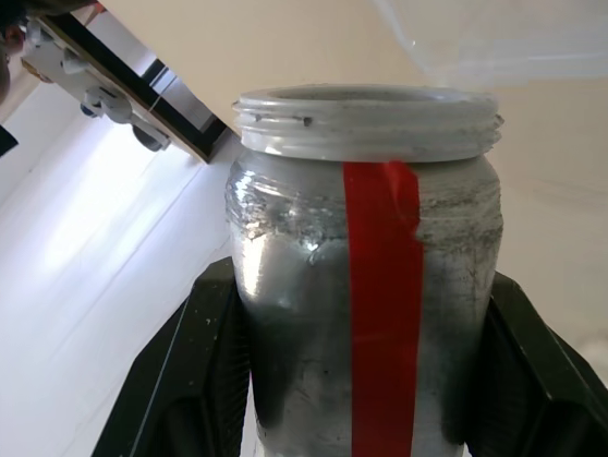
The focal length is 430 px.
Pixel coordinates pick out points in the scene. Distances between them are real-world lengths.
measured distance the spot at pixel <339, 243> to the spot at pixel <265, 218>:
1.2 cm
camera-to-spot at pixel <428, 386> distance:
6.7 cm
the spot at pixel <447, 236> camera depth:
6.0 cm
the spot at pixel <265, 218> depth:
6.4 cm
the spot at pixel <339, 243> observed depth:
6.0 cm
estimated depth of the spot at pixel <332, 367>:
6.5 cm
